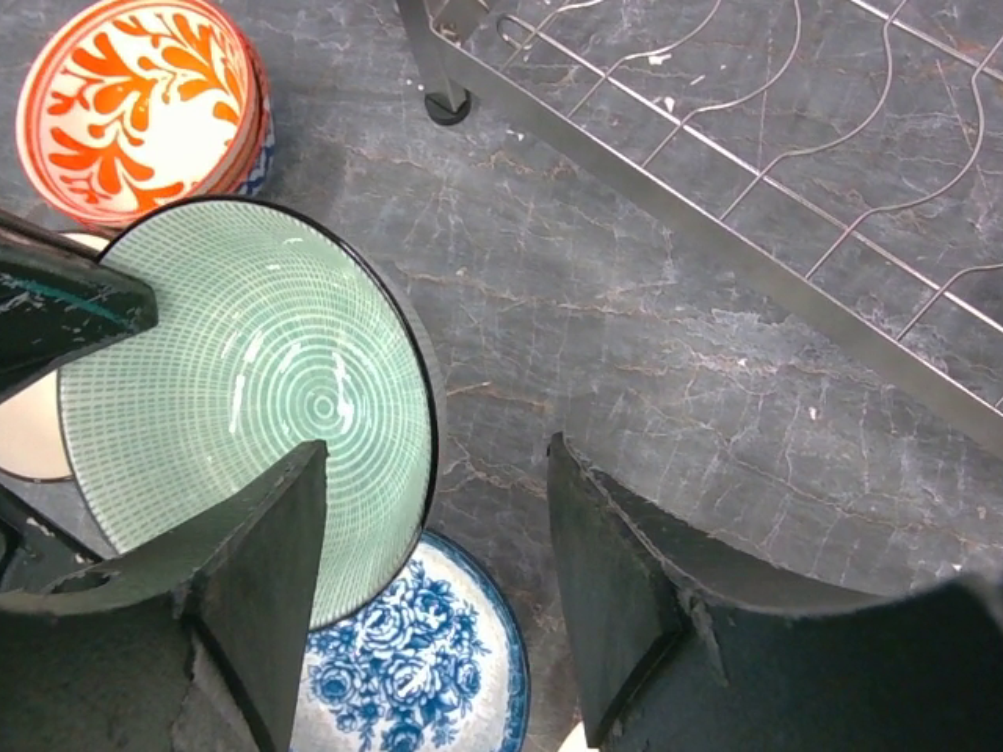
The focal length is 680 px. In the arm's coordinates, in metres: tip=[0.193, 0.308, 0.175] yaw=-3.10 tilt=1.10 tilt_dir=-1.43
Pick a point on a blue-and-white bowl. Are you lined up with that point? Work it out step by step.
Blue-and-white bowl: at (416, 672)
Spot straight below the gripper: (436, 454)
Gap right in the picture ≈ -0.043 m
Gap up in the picture ≈ -0.080 m
Picture right, in the arm's axes = (cos(yaw), sin(yaw)) = (cos(-3.10), sin(-3.10)) = (-0.999, -0.042)
Picture up, in the arm's axes = (-sin(yaw), cos(yaw)) = (0.042, -0.999)
Move = gap right × picture right + gap up × picture up = -0.043 × (-0.999, -0.042) + (-0.080) × (0.042, -0.999) = (0.040, 0.082) m
Target = tip + move = (0.193, 0.308) + (0.040, 0.082) = (0.233, 0.390) m
Length of the move = √(0.040² + 0.082²) = 0.091 m
Lined up (within 0.02 m)? 0.091 ≥ 0.02, so no
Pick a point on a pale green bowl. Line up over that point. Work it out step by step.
Pale green bowl: at (282, 359)
Spot straight below the gripper: (436, 454)
Gap right in the picture ≈ -0.056 m
Gap up in the picture ≈ 0.032 m
Picture right, in the arm's axes = (cos(yaw), sin(yaw)) = (cos(-3.10), sin(-3.10)) = (-0.999, -0.042)
Picture up, in the arm's axes = (-sin(yaw), cos(yaw)) = (0.042, -0.999)
Move = gap right × picture right + gap up × picture up = -0.056 × (-0.999, -0.042) + 0.032 × (0.042, -0.999) = (0.057, -0.030) m
Target = tip + move = (0.193, 0.308) + (0.057, -0.030) = (0.250, 0.278) m
Length of the move = √(0.057² + (-0.030)²) = 0.064 m
Lined up already (within 0.02 m)? 0.064 ≥ 0.02, so no
